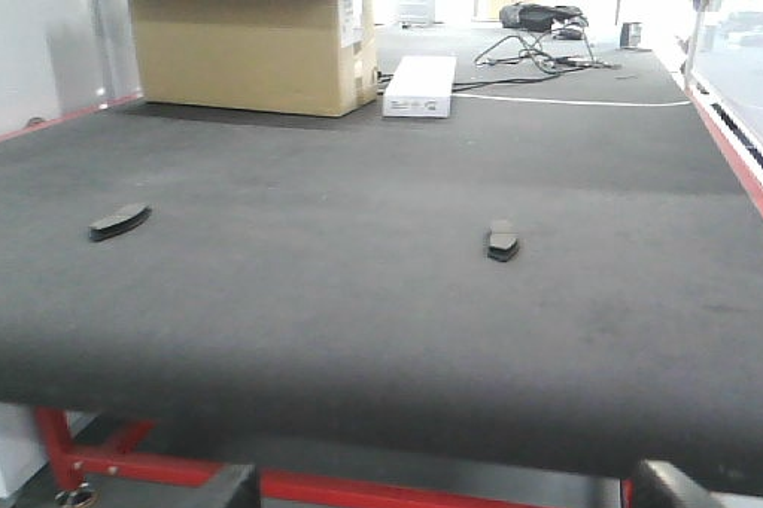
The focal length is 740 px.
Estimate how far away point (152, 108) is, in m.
1.62
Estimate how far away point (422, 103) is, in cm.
158.2
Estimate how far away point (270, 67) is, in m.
1.54
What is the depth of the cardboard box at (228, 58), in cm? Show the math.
Real span ≈ 51.3 cm
Edge pixels: (137, 58), (376, 58)
Span in pixels = 376 − 137 = 239 px
Distance from the camera = focal length × real span / span in pixels = 740 × 51.3 / 239 = 158.8 cm
